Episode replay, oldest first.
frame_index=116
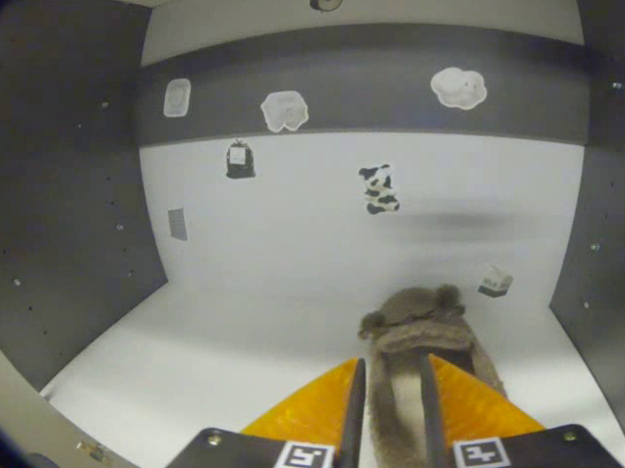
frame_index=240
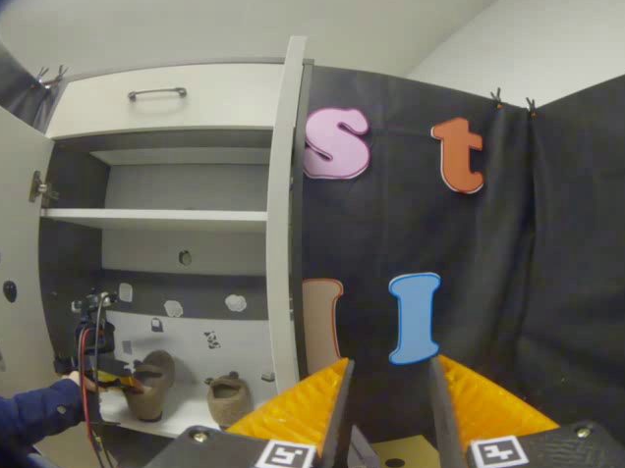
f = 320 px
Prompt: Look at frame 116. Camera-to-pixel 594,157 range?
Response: approx. 19.3 cm

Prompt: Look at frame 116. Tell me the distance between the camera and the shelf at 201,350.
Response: approx. 29.4 cm

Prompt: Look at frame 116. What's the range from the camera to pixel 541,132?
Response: approx. 21.6 cm

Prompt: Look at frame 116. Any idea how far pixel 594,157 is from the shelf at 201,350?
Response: approx. 43.6 cm

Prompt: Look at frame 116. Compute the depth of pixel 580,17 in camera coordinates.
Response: approx. 14.7 cm

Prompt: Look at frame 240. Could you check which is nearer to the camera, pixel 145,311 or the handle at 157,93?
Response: the handle at 157,93

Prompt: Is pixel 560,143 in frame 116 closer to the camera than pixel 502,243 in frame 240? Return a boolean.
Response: true

